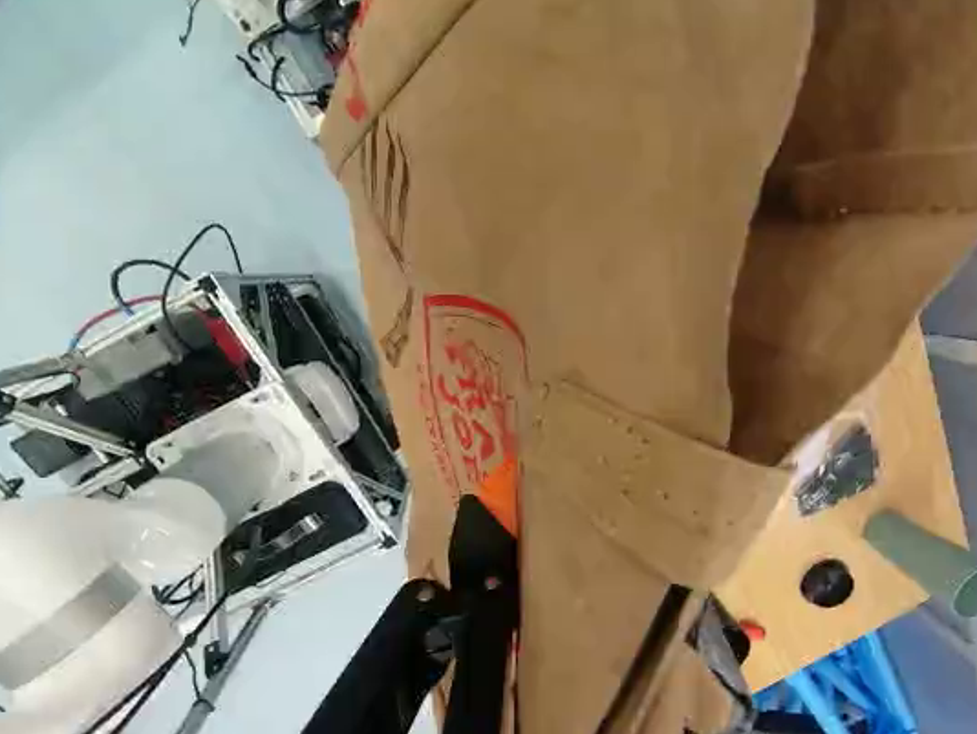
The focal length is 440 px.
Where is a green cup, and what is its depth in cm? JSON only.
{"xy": [935, 562], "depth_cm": 64.9}
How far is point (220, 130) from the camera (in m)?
1.057
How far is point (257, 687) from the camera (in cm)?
158.7
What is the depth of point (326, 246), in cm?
116.0
